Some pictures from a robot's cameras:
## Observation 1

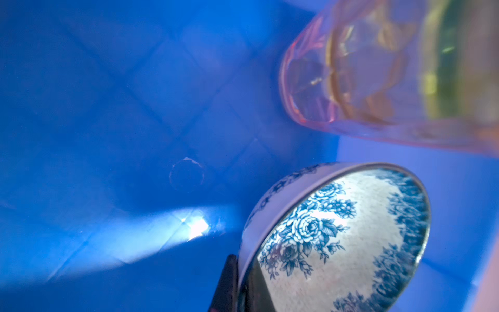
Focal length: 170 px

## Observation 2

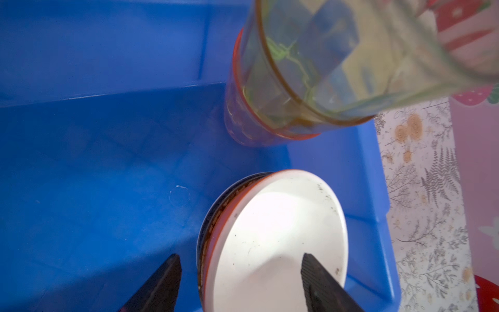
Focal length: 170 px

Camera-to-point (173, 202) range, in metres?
Maybe 0.177m.

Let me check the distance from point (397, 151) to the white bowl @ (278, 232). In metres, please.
approx 0.286m

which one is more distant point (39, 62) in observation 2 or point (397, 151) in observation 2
Point (397, 151) in observation 2 is the farther one.

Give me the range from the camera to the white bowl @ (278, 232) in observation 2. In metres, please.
Somewhere near 0.144m.

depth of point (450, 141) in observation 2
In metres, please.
0.345m from the camera.

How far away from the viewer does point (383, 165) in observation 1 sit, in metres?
I'd say 0.080m.

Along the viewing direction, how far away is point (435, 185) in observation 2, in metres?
That's 0.325m.

